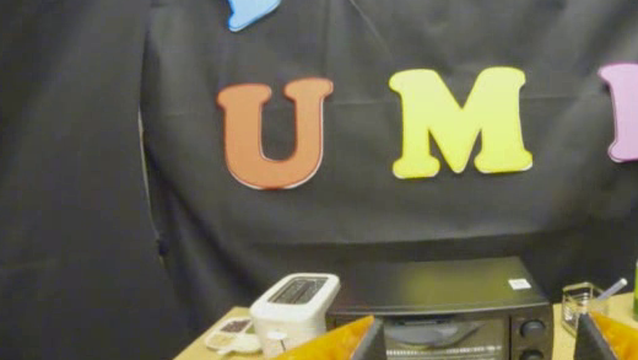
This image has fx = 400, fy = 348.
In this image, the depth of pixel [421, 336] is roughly 19.9 inches.
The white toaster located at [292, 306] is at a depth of 25.6 inches.
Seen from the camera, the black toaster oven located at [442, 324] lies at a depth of 19.9 inches.
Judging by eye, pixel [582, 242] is 32.1 inches from the camera.
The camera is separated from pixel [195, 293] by 43.6 inches.
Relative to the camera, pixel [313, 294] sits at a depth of 27.7 inches.
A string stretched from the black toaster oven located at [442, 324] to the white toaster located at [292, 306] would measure 10.3 inches.
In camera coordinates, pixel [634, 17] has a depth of 29.5 inches.
